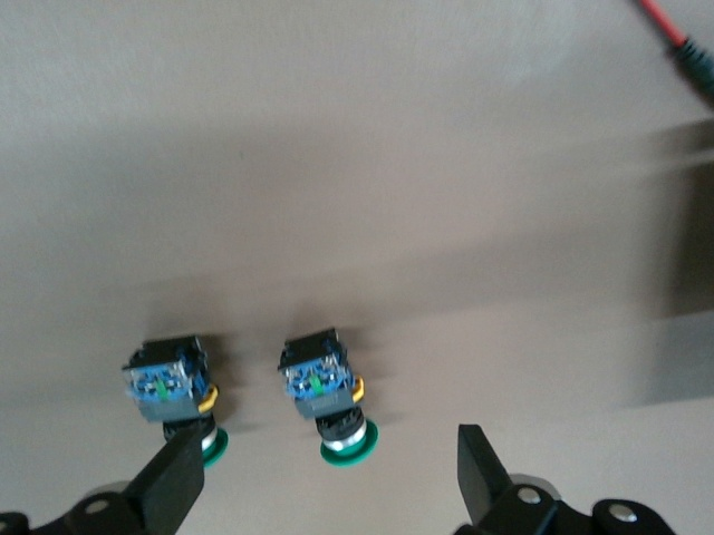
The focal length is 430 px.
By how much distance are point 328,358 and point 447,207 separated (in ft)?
0.341

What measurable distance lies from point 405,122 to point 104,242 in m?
0.170

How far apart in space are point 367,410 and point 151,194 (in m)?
0.186

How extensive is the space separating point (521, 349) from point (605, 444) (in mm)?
114

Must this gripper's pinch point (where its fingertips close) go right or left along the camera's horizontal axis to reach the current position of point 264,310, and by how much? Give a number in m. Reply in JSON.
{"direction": "left", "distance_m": 0.045}

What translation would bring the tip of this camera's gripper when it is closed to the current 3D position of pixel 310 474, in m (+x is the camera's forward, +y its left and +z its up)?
(0.147, 0.026, -0.084)

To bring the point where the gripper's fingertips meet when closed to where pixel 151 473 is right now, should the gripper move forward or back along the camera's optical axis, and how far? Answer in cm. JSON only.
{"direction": "back", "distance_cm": 4.6}

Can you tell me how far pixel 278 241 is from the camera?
0.767 feet

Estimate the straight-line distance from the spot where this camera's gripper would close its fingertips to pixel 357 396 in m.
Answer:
0.087

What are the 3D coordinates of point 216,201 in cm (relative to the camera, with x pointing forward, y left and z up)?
(22.3, 7.4, 3.7)

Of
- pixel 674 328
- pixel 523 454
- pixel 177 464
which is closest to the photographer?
pixel 177 464

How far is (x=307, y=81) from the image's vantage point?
7.88 inches

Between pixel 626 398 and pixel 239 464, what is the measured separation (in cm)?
27.2

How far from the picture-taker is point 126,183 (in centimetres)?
21.7

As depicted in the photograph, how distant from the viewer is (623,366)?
0.917 ft

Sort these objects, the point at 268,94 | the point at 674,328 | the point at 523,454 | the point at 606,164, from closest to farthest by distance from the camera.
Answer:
the point at 268,94 → the point at 606,164 → the point at 674,328 → the point at 523,454

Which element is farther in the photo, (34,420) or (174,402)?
(34,420)

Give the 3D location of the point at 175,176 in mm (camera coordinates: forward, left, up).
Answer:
(216, 93, 48)

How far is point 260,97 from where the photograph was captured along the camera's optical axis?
20.2cm

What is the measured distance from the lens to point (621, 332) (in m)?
0.268

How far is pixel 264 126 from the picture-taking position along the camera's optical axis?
208 mm

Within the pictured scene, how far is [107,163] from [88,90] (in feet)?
0.109

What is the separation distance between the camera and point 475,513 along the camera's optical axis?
0.126 m

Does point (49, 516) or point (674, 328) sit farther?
point (49, 516)

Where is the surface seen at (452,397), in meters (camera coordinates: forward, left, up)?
(0.285, -0.061, -0.083)

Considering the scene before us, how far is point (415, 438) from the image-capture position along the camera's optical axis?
0.300 meters

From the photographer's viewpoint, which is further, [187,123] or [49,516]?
[49,516]
